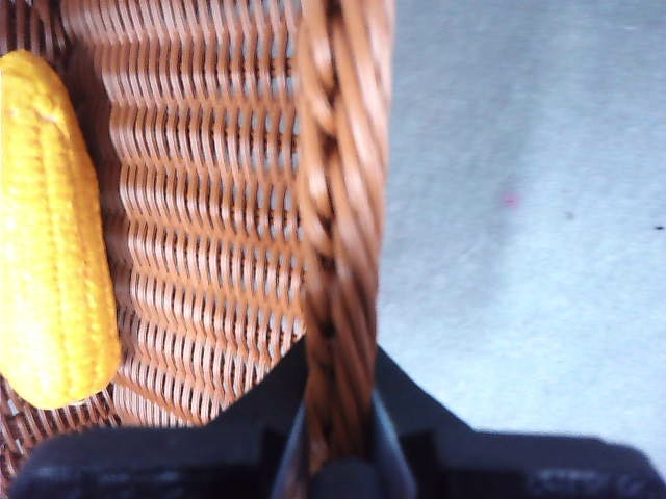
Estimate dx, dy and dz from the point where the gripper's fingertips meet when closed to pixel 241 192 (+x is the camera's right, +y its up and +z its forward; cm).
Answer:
(-3.7, 4.7, 4.2)

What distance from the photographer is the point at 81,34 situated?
0.198 metres

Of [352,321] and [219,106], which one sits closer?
[352,321]

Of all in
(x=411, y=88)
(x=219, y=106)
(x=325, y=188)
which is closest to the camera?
(x=325, y=188)

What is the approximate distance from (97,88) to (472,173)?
0.688ft

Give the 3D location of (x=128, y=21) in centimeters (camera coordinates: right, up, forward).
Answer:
(-8.3, 8.9, 18.5)

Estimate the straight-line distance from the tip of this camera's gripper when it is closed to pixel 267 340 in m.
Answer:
0.056

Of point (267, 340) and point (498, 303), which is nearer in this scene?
point (267, 340)

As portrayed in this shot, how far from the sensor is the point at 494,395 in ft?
1.033

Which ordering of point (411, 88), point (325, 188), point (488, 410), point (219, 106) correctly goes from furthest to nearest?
point (488, 410), point (411, 88), point (219, 106), point (325, 188)

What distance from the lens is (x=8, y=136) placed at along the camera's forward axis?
184mm

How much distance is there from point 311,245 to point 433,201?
0.221m

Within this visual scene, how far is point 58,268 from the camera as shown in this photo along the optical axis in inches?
7.59

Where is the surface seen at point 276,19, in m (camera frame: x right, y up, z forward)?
(-0.022, 0.077, 0.159)

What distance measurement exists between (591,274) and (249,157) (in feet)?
0.765

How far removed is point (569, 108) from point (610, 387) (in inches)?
7.07

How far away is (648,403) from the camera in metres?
0.304

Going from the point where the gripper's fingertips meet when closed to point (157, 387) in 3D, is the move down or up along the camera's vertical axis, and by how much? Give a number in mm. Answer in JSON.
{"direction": "down", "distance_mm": 36}

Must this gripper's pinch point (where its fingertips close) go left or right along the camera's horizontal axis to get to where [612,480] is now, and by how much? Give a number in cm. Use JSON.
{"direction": "right", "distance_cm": 3.1}

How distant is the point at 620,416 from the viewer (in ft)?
1.009

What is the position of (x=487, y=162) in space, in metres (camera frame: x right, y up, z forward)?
(0.091, 0.053, 0.293)

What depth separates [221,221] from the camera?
182mm

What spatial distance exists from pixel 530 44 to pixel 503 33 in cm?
1.7

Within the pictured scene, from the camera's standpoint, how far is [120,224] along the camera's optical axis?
0.671 feet

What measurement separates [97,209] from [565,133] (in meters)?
0.261

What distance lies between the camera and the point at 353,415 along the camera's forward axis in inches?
3.75

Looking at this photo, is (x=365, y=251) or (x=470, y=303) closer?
(x=365, y=251)
